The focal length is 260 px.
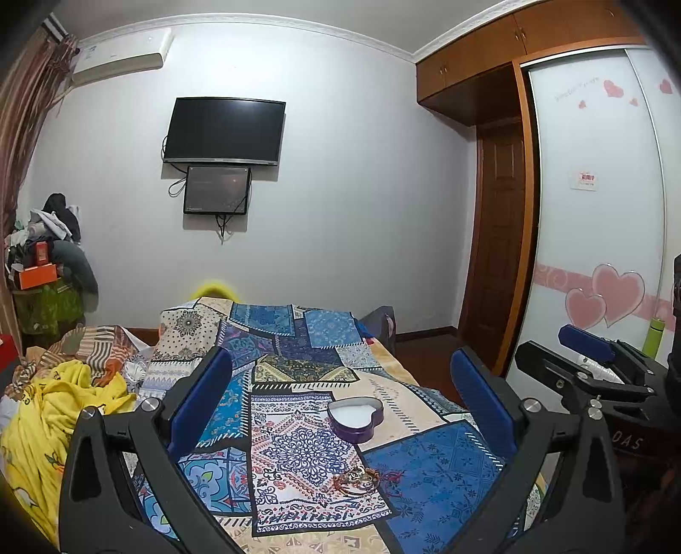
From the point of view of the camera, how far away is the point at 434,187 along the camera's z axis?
1999 millimetres

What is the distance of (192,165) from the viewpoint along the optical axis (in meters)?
1.276

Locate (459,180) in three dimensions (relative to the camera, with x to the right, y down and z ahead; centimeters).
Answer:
(106.7, -84.9, 209.1)

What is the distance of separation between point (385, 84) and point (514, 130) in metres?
1.130

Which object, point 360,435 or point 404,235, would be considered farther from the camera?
point 404,235

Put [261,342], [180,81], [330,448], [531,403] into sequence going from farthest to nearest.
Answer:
[180,81] → [261,342] → [330,448] → [531,403]

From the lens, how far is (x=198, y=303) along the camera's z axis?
2.723 ft

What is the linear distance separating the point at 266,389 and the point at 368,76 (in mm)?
2123

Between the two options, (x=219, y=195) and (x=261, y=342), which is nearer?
(x=261, y=342)

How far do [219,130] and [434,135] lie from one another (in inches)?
66.28

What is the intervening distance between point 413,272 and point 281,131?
1447mm

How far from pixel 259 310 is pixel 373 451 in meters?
0.810

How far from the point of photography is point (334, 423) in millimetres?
389

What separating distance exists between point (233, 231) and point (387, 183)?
1130 mm

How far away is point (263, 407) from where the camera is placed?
444 mm

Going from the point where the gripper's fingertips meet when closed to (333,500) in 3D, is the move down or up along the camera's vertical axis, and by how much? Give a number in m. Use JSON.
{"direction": "down", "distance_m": 0.255}

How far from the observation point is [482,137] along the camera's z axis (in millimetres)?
1919

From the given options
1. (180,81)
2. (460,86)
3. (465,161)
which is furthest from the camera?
(465,161)

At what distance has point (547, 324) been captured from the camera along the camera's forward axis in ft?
3.157

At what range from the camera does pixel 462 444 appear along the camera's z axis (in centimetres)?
32.5

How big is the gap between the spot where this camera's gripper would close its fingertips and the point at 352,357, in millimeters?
778

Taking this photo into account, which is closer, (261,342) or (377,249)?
(261,342)

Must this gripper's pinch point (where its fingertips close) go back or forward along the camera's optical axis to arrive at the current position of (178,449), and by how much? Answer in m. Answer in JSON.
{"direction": "back", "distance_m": 0.071}

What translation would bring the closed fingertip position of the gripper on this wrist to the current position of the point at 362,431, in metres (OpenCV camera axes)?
(0.035, 0.213, 0.233)

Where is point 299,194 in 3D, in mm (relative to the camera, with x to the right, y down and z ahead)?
(-266, -513, 1617)

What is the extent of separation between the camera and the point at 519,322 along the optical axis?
1.112m

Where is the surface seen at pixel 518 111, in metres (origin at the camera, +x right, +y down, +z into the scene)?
(1.398, -1.291, 1.402)
